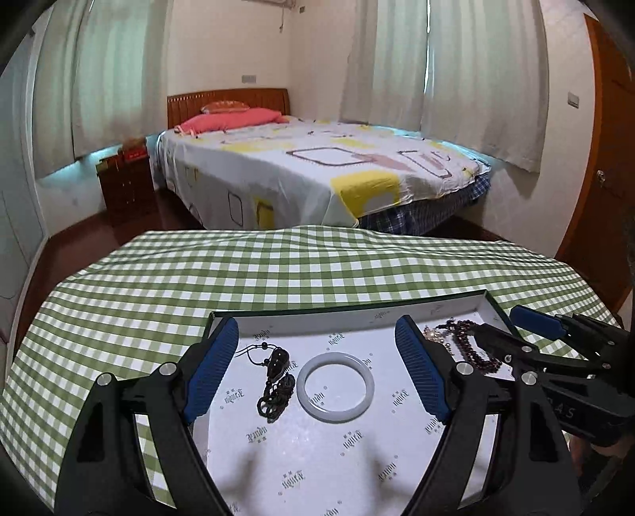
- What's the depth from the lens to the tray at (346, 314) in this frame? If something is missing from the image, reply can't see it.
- 0.24 m
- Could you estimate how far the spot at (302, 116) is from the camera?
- 2.36 m
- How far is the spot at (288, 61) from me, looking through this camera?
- 2.14 m
